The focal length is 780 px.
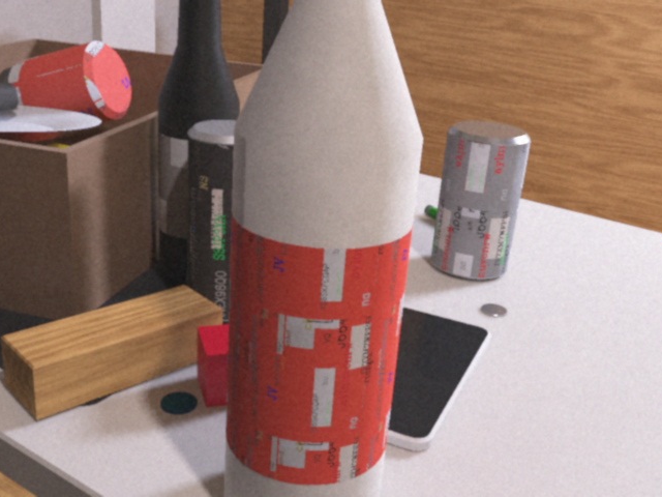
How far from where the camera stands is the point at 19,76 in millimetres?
767

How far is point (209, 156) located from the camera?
495 millimetres

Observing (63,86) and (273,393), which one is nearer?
(273,393)

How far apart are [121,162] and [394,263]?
11.95 inches

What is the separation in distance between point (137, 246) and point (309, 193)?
0.341 meters

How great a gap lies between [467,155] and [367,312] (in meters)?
0.331

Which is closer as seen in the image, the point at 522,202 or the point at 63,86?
the point at 63,86

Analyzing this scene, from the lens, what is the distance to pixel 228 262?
0.522 meters

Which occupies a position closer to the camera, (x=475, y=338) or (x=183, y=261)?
(x=475, y=338)

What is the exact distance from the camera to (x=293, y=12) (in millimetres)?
289

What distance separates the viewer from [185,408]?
0.445m

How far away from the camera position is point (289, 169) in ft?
0.930

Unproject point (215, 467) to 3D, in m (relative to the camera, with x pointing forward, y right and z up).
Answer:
(0.402, -0.060, -0.113)

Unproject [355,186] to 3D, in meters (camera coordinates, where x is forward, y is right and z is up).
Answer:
(0.285, 0.009, 0.023)

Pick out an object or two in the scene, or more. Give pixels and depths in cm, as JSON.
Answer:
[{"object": "block", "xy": [104, 349], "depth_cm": 43.9}, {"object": "jar", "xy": [73, 81], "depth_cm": 74.5}, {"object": "coin", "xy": [178, 403], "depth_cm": 44.9}]

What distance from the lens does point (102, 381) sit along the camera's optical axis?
44.5 cm

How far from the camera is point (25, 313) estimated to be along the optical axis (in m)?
0.535

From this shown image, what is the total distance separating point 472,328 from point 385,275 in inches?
10.20
